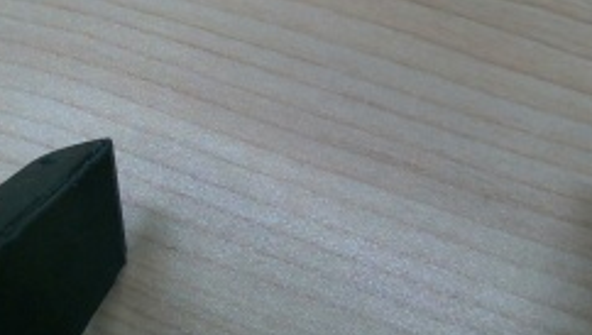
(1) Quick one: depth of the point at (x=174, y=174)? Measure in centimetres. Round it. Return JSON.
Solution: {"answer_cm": 11}
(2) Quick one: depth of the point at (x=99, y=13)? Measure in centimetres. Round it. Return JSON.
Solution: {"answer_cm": 12}
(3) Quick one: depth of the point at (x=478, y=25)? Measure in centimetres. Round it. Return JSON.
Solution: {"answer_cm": 12}
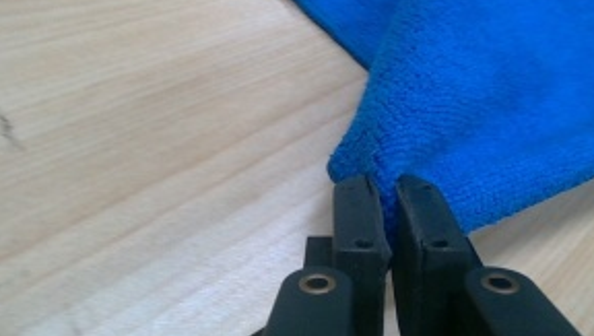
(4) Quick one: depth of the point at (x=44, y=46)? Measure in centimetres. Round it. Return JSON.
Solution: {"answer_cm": 17}
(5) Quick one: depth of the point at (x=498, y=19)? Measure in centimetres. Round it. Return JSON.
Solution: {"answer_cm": 20}
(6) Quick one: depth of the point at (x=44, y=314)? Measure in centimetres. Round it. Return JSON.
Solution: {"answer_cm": 13}
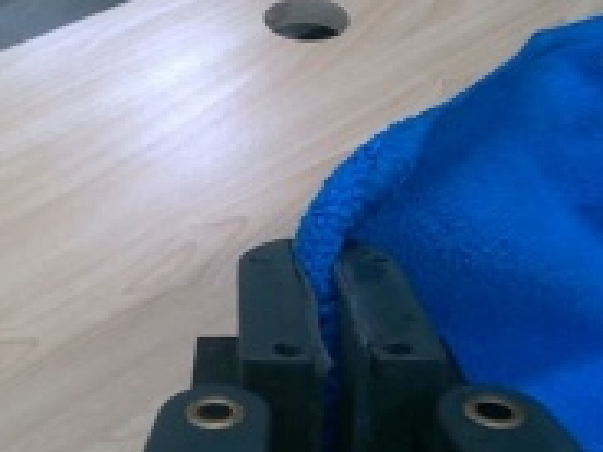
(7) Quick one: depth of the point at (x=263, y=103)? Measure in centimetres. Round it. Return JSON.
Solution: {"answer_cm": 36}
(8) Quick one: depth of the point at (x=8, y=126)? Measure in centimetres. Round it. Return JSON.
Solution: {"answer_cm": 34}
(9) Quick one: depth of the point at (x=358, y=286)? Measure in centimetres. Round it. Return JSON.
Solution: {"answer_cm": 10}
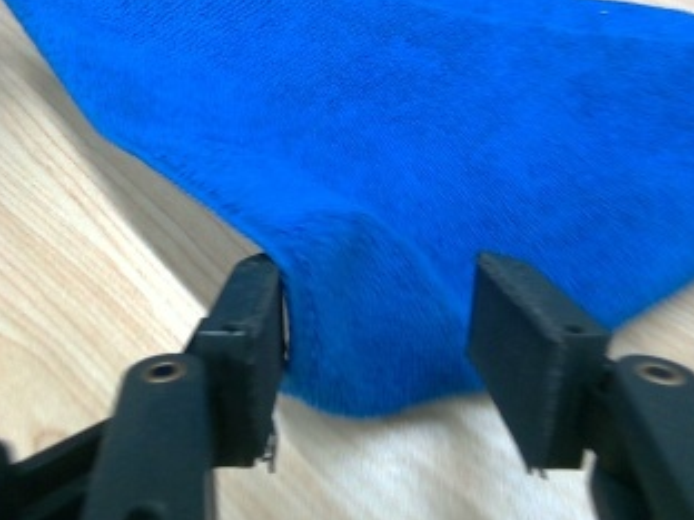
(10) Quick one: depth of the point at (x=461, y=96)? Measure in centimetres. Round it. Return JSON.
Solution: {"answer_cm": 19}
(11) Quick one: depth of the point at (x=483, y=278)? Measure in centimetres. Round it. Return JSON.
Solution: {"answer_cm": 9}
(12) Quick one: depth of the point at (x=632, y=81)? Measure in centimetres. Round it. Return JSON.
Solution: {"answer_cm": 18}
